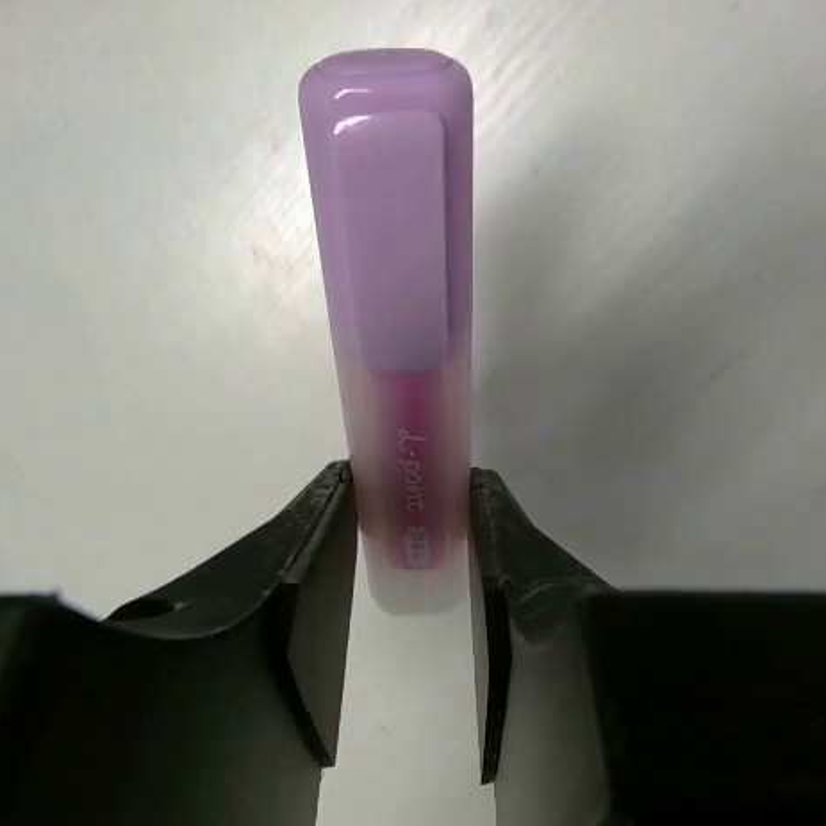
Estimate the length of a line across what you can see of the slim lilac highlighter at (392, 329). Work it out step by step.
True size ≈ 2.2 cm
Opposite edges: (330, 329), (470, 329)
Size in pixels = 470 - 330 = 140 px
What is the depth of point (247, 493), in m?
0.23
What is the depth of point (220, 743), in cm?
6.3
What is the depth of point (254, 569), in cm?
8.9
